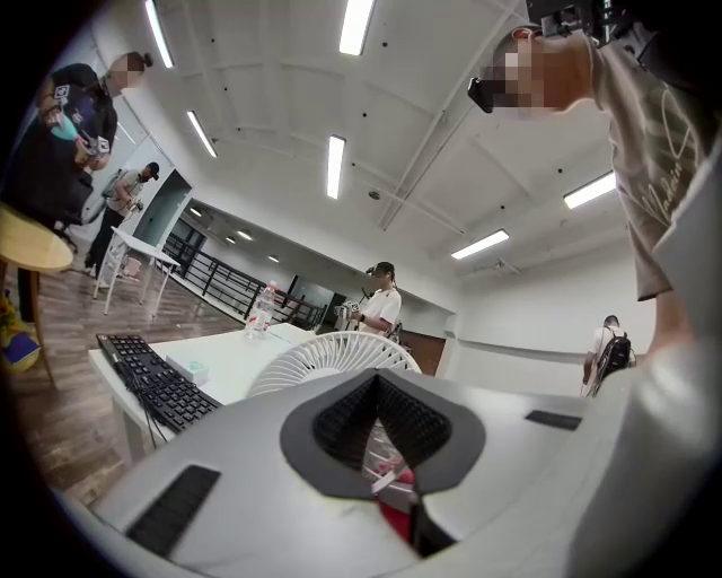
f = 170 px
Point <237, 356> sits 0.46 meters from the camera.
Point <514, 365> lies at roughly 2.24 meters from the camera.
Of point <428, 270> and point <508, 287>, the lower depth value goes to point <508, 287>.
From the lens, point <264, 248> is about 4.76 meters away.
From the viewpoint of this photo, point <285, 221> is 3.42 meters away.
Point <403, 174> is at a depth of 2.60 meters.
